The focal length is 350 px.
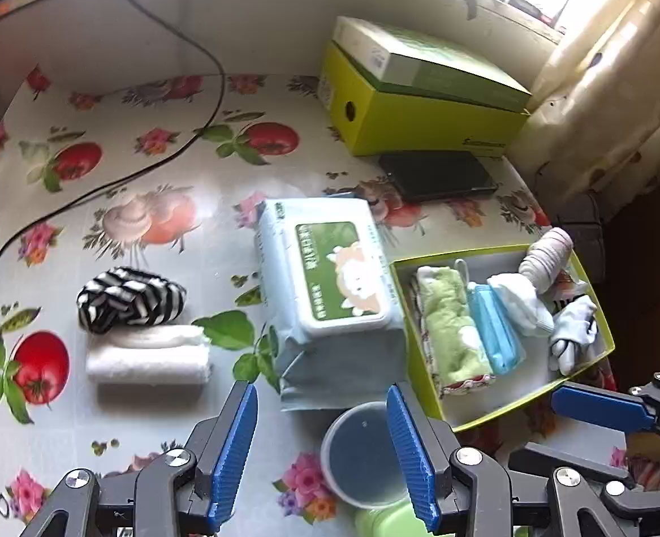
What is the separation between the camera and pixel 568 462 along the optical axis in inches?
3.65

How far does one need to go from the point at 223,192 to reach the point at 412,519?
1.092ft

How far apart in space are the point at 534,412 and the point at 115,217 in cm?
46.9

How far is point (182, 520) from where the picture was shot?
57 mm

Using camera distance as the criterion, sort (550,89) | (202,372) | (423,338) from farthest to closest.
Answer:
(550,89) > (423,338) > (202,372)

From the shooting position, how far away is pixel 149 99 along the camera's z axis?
40.5 centimetres

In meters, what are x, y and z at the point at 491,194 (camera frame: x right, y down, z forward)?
(0.224, -0.106, 0.440)

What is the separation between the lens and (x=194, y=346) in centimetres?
24.1

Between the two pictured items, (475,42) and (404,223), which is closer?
(404,223)

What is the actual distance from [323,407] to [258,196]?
0.220m

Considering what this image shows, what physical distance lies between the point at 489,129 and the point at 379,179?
19.5cm

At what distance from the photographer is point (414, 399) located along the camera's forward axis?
0.340 feet

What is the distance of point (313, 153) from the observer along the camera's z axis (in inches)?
15.73

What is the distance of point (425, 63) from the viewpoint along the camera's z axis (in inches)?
12.32

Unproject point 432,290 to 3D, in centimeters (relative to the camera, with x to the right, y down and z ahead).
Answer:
(8.6, 1.8, 28.3)

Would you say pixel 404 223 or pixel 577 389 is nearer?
pixel 577 389

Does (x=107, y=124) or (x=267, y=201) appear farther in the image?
(x=107, y=124)

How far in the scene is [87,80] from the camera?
0.358 metres

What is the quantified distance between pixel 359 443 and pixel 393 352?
72mm

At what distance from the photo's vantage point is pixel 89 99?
377 millimetres

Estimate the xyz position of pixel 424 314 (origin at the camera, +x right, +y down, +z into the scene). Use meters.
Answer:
(0.080, 0.038, 0.285)

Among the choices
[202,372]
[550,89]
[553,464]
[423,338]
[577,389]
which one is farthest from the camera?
[550,89]

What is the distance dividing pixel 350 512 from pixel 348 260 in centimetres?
19.2
